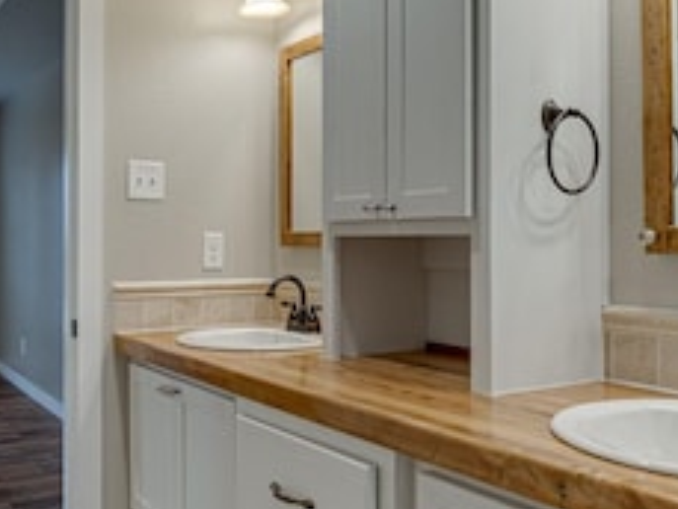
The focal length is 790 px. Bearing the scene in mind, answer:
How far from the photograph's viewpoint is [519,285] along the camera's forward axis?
5.31 ft

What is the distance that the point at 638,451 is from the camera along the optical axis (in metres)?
1.36

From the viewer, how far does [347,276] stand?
207 centimetres

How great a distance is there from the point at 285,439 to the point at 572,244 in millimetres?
727

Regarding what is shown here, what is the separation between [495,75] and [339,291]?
72 centimetres

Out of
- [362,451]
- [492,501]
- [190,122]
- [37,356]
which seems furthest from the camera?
[37,356]

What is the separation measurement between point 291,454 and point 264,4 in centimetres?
156

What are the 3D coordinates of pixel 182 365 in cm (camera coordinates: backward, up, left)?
(-207, -29, 43)

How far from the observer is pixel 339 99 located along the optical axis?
1.95m

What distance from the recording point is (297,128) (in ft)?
8.93

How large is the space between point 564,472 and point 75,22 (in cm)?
202

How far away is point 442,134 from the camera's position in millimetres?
1658

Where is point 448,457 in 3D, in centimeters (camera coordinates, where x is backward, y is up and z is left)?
(-126, -32, -16)

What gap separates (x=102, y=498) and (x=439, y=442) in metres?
1.58

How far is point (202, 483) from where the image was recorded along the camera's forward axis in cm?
205

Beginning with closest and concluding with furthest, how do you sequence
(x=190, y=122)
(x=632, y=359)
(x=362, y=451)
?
(x=362, y=451) < (x=632, y=359) < (x=190, y=122)

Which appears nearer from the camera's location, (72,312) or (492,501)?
(492,501)

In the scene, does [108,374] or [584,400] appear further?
[108,374]

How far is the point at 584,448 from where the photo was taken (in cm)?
118

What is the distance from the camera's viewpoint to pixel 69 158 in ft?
8.04

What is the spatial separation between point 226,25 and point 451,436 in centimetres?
193

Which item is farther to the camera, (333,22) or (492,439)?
(333,22)

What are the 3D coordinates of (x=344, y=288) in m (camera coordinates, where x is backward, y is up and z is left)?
(-2.07, -0.09, -0.01)
